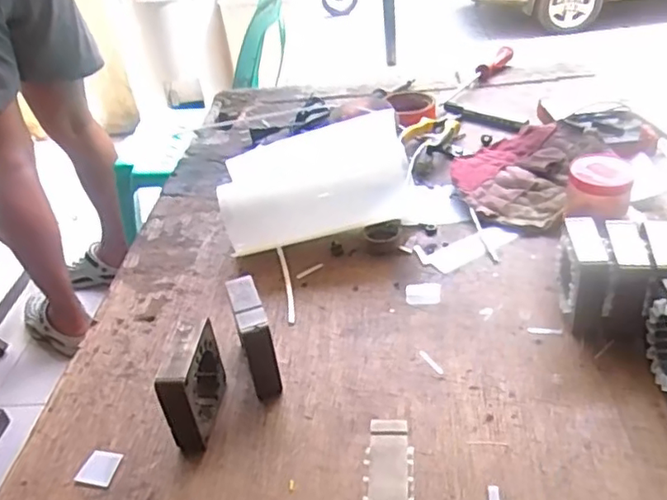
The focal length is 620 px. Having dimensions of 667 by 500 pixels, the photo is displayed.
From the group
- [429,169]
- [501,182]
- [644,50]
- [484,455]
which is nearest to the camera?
[484,455]

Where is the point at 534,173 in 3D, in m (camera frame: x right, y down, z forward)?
(0.234, -0.089, 0.723)

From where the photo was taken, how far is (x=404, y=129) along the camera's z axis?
852 millimetres

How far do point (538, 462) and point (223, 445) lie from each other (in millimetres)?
234

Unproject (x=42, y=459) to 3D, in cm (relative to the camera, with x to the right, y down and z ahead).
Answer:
(-22.8, 16.4, 48.6)

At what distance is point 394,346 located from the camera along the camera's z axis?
542 mm

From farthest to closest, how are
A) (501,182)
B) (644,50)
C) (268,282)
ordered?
(644,50), (501,182), (268,282)

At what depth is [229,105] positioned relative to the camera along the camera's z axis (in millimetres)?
1093

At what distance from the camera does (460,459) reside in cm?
45.0

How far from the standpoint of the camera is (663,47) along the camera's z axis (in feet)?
7.917

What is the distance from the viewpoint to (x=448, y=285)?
23.92 inches

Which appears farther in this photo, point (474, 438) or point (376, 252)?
point (376, 252)

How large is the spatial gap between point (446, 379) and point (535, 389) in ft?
0.231

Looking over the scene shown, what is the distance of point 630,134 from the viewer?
75.5 cm

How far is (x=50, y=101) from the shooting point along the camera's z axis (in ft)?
4.550

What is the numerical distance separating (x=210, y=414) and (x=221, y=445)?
26 mm

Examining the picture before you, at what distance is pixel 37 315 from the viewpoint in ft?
5.309

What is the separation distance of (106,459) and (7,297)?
133.9 cm

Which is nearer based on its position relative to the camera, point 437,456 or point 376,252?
point 437,456

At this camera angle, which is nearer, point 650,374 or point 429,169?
point 650,374

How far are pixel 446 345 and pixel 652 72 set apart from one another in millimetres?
2414

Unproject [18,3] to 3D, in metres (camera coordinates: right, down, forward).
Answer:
(-0.599, -0.469, 1.181)

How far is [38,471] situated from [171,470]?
0.345 feet
